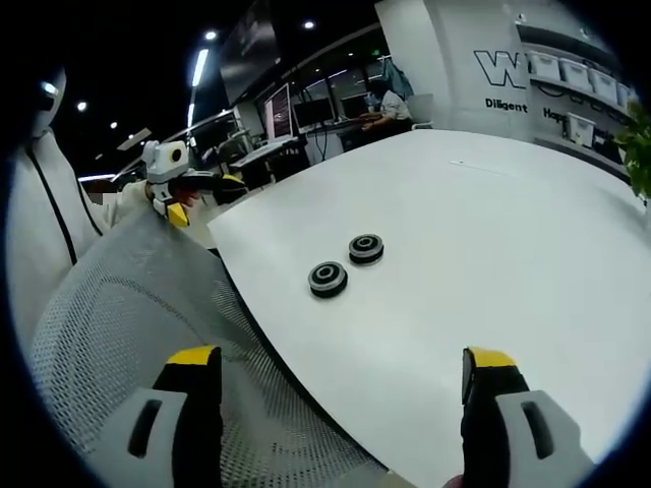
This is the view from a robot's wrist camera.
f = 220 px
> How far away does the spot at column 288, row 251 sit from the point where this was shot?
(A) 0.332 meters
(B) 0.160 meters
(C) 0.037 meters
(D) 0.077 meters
A
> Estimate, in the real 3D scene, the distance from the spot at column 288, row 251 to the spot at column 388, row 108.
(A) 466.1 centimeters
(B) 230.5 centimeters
B
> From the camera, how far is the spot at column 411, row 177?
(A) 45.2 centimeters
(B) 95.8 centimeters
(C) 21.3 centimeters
A
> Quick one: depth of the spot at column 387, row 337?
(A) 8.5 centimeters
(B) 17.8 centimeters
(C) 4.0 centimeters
B
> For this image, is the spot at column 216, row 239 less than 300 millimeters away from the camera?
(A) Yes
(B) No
B
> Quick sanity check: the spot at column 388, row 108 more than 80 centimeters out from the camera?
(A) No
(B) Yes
B
